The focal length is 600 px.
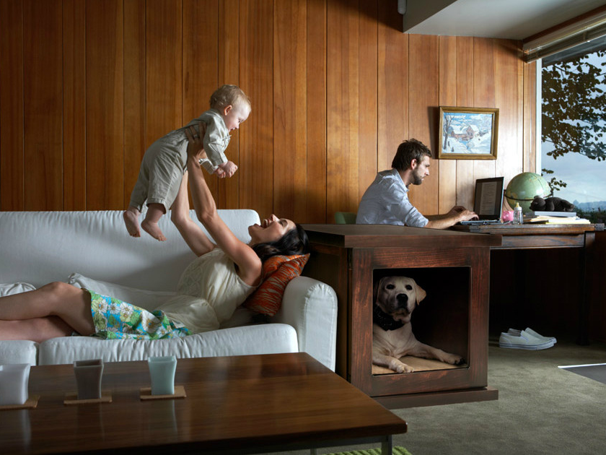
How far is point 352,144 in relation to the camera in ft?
13.3

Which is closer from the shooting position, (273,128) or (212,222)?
(212,222)

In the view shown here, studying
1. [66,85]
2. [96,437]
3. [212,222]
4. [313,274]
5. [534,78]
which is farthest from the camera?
[534,78]

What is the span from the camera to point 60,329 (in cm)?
208

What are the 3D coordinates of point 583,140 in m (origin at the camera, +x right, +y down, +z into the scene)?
(1.82, -0.56, 3.86)

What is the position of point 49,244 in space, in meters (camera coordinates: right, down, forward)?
(-1.09, 0.07, 2.62)

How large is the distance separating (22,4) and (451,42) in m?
2.75

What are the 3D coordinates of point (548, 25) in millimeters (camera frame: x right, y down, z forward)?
(1627, -1336, 3958)

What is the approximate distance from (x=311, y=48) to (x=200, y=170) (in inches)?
92.7

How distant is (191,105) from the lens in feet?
12.3

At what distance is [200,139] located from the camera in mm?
1655

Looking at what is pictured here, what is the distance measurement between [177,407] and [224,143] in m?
0.73

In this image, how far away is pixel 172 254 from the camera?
2680 mm

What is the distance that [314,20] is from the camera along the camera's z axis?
12.9ft

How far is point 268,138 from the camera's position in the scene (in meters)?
3.89

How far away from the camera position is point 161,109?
12.2ft

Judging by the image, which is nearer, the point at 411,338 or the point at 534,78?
the point at 411,338

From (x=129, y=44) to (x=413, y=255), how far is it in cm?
233

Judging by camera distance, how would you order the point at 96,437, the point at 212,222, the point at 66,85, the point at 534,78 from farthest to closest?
the point at 534,78 > the point at 66,85 > the point at 212,222 > the point at 96,437

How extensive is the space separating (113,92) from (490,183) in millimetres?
2474

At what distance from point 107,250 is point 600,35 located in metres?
3.10

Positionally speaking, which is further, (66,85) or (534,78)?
(534,78)

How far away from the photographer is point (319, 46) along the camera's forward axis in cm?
396
